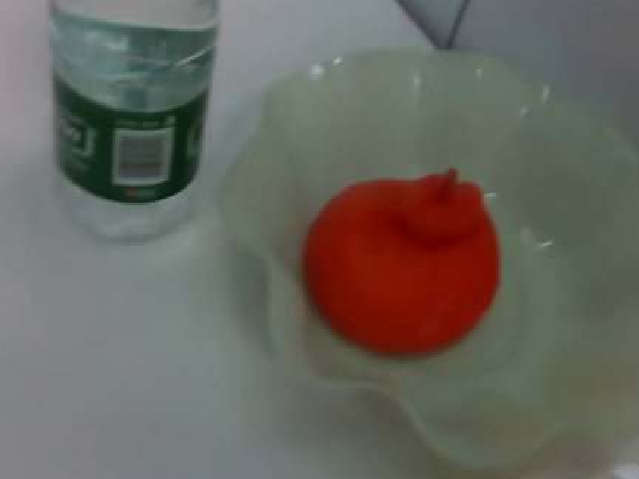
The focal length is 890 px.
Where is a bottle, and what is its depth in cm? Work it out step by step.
Location: (130, 92)
Opposite edges: (53, 84), (209, 84)
Apparent span = 209 − 53 = 156 px
True span ≈ 5.6 cm
Distance from the camera = focal length × true span ÷ apparent span = 890 × 5.6 ÷ 156 = 31.9 cm
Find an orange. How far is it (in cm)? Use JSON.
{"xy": [402, 267], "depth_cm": 36.3}
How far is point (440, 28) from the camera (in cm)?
52.8
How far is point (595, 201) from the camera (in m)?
0.436
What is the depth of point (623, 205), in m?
0.428
